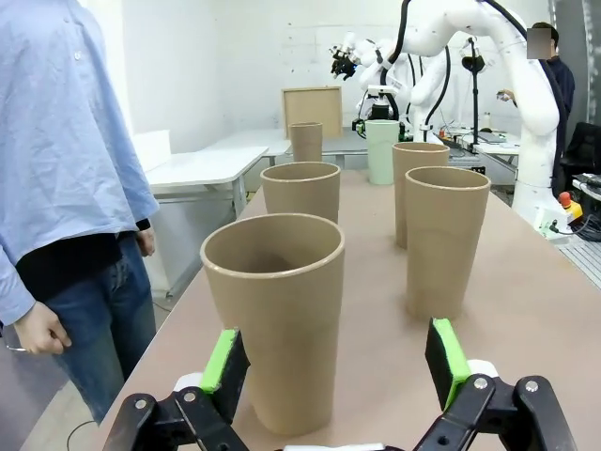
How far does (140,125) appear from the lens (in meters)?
1.82

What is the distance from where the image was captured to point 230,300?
0.590 feet

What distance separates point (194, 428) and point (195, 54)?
3118 millimetres

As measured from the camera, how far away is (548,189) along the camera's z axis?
76.8 centimetres

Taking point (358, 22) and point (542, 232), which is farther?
point (358, 22)

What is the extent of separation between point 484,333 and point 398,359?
107 mm

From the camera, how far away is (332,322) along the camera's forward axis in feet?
0.69

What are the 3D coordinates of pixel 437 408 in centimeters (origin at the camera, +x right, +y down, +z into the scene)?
(11.6, 15.1, 24.8)

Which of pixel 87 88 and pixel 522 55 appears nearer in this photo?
pixel 87 88

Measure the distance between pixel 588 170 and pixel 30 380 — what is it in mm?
4089

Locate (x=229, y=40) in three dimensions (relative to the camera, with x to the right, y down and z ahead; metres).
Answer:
(-0.756, -2.015, 3.175)

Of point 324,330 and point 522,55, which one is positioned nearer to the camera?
point 324,330

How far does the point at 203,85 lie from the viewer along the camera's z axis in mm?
2822

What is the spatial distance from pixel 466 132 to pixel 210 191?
218.5 cm

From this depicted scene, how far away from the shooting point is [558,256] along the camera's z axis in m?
0.45

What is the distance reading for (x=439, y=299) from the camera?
0.34 metres

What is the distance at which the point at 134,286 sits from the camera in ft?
2.29

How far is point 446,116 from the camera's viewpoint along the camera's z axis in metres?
2.71

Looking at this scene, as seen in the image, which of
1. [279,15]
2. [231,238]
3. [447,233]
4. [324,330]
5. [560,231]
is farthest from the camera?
[279,15]

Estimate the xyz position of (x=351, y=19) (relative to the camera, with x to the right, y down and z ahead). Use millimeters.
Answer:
(538, -2245, 3108)

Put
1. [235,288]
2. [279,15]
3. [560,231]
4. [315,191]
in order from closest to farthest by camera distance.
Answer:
[235,288] < [315,191] < [560,231] < [279,15]

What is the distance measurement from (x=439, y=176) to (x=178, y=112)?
241.5cm

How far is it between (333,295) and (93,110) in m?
0.55
